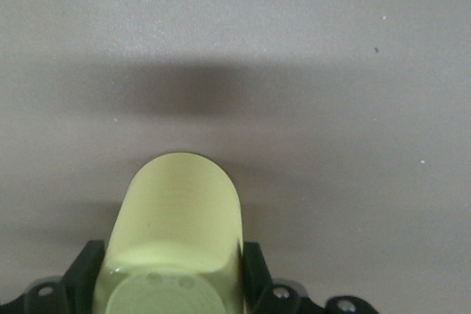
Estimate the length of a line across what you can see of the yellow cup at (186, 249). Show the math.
Real size ≈ 5.3 cm
Edge pixels: (107, 249), (241, 249)
Size in the image = 241 - 107 = 134 px
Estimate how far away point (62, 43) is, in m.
0.186
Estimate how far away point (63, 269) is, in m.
0.213
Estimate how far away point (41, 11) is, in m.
0.183
